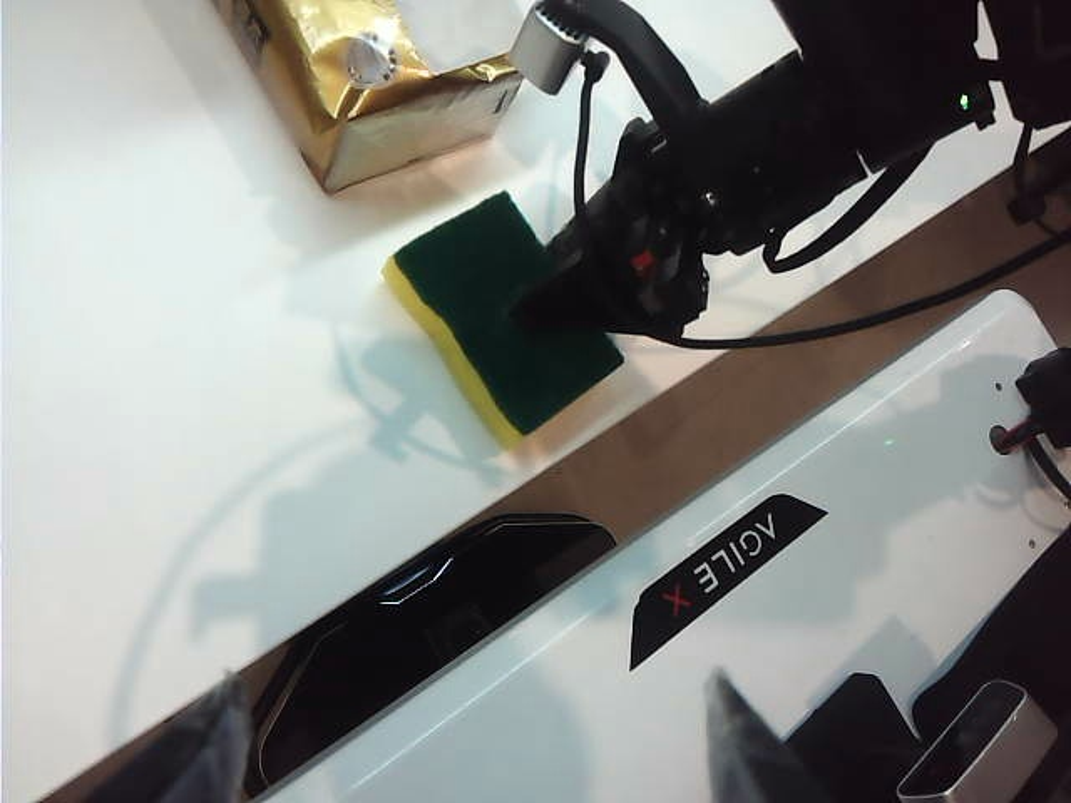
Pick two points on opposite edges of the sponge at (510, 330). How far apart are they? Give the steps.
True size ≈ 10.1 cm
Endpoints: (438, 227), (564, 406)
Size in the image = √((564 - 438)² + (406 - 227)²) = 219 px
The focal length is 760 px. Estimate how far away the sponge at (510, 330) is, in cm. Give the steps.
Depth = focal length · true size / size in the image = 760 · 10.1 / 219 = 35.1 cm
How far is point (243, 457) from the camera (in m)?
0.322
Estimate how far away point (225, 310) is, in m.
0.332
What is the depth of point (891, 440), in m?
0.466
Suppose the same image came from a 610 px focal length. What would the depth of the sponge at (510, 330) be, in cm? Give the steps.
Depth = focal length · true size / size in the image = 610 · 10.1 / 219 = 28.1 cm
